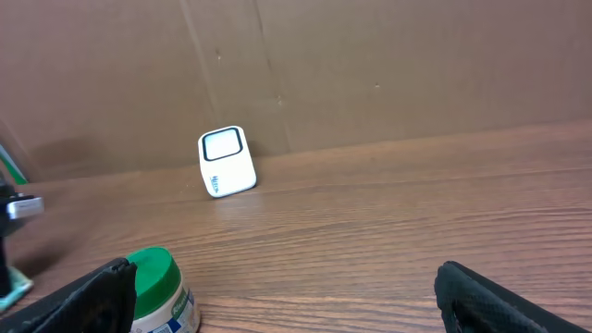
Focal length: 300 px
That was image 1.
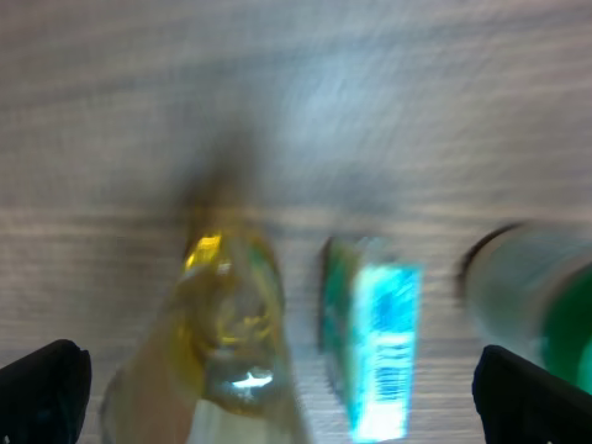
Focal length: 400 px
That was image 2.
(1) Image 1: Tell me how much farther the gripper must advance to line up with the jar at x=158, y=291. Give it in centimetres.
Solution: About 11.0 centimetres.
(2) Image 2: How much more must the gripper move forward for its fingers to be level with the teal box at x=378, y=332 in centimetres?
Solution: Approximately 4.9 centimetres.
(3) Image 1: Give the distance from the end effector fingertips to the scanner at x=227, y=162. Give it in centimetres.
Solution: About 44.4 centimetres from the scanner at x=227, y=162.
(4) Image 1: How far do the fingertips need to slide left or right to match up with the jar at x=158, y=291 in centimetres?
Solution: Close to 11.3 centimetres to the left.
